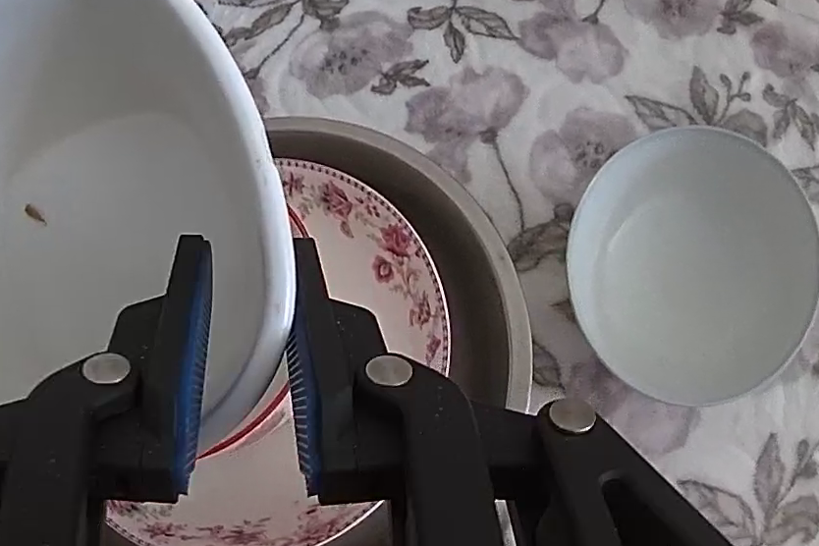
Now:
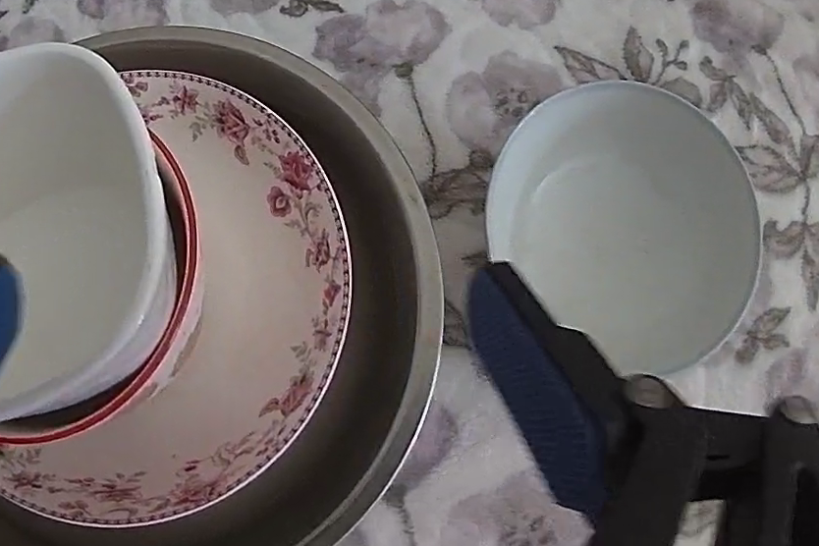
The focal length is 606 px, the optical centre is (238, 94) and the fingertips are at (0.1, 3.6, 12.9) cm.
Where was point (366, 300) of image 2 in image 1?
[464, 352]
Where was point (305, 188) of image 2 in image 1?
[405, 255]
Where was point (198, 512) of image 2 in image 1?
out of view
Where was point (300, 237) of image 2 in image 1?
[404, 299]
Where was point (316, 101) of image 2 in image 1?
[410, 176]
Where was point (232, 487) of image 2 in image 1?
[349, 524]
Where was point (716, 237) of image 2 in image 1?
[777, 262]
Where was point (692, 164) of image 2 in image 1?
[751, 196]
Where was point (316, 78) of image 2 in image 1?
[408, 155]
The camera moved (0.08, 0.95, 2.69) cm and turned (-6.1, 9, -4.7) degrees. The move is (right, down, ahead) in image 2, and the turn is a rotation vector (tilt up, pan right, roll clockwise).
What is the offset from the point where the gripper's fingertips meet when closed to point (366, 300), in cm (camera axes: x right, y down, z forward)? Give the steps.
In image 1: (464, 352)
Lens distortion: too large to triangulate
Depth ≈ 18.4 cm
Right of the camera ≈ 4.1 cm
Down from the camera ≈ 6.6 cm
Offset = (right, down, depth) - fingertips = (4.1, 6.6, 18.4) - (0.1, 3.6, 12.9) = (4.0, 3.0, 5.5) cm
Is that point where the fingertips would close? no
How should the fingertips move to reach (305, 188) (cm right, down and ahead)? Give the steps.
In image 1: (405, 255)
Lens distortion: too large to triangulate
Depth ≈ 21.5 cm
Right of the camera = (x - centre x) * depth / focal length = (305 - 238) * 21.5 / 606 = 2.4 cm
Down from the camera = (y - centre y) * depth / focal length = (188 - 94) * 21.5 / 606 = 3.3 cm
Offset = (right, down, depth) - fingertips = (2.4, 3.3, 21.5) - (0.1, 3.6, 12.9) = (2.3, -0.3, 8.6) cm
Is that point where the fingertips would close? no
